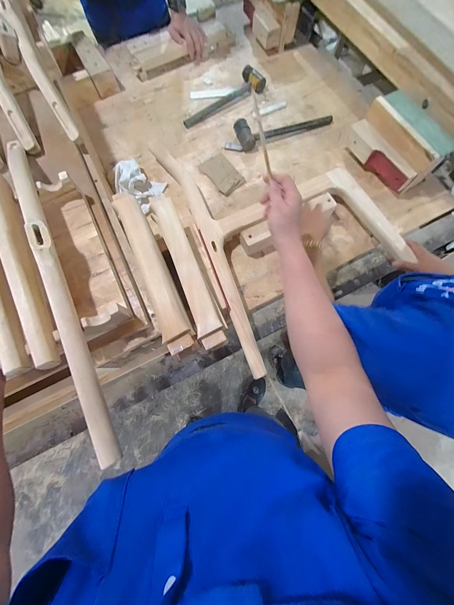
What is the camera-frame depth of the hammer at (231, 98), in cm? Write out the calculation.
Opposite edges: (186, 129), (255, 68)
True size across the line of sight ~ 32.4 cm
Size in pixels = sqrt((255 - 186)**2 + (129 - 68)**2) = 92 px
Focal length ~ 230 px
Depth = focal length * true size / size in pixels = 230 * 32.4 / 92 = 81.0 cm
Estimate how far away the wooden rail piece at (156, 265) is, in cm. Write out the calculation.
Opposite edges: (127, 194), (183, 351)
True size across the line of sight ~ 36.8 cm
Size in pixels = sqrt((183 - 127)**2 + (351 - 194)**2) = 167 px
Depth = focal length * true size / size in pixels = 230 * 36.8 / 167 = 50.7 cm
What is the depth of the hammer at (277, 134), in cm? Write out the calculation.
Opposite edges: (233, 127), (331, 123)
True size across the line of sight ~ 33.6 cm
Size in pixels = sqrt((331 - 233)**2 + (127 - 123)**2) = 98 px
Depth = focal length * true size / size in pixels = 230 * 33.6 / 98 = 78.9 cm
